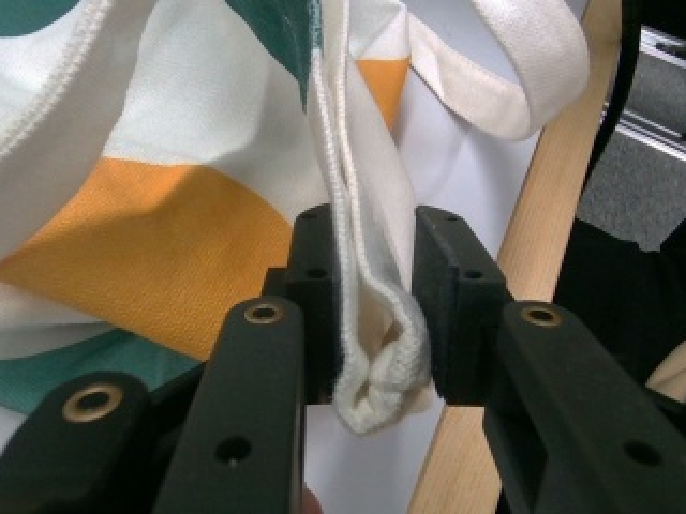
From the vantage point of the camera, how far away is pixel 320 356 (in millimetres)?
86

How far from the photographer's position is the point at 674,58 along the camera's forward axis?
1351 mm

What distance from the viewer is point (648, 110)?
47.82 inches

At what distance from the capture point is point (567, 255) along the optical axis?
31.1 centimetres

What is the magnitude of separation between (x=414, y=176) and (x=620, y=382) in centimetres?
15.3

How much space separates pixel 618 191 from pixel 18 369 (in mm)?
1195

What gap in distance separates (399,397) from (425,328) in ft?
0.049

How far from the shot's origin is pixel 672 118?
121.3 centimetres

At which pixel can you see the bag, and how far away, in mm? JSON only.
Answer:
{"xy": [376, 322], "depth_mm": 94}

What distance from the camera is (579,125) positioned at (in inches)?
9.66

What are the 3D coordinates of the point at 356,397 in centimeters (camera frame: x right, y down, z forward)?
(0.3, 2.7, 8.9)

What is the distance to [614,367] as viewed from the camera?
0.064 m

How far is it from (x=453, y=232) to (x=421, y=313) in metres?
0.019

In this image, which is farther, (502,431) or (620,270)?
(620,270)

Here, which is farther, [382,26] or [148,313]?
[382,26]

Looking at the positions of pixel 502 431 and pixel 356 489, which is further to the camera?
pixel 356 489

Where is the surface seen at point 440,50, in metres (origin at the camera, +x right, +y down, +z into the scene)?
(0.047, -0.101, 0.226)

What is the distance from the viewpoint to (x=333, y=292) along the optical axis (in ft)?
0.276
